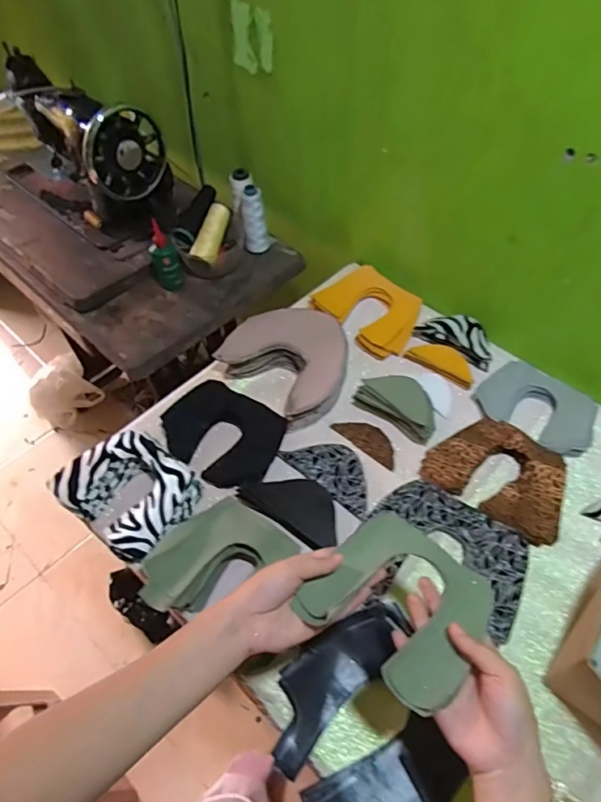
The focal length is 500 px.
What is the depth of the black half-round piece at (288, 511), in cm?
64.1
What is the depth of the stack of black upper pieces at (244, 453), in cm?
69.7
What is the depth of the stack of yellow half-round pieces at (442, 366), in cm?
76.2
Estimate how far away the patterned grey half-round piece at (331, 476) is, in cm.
67.5
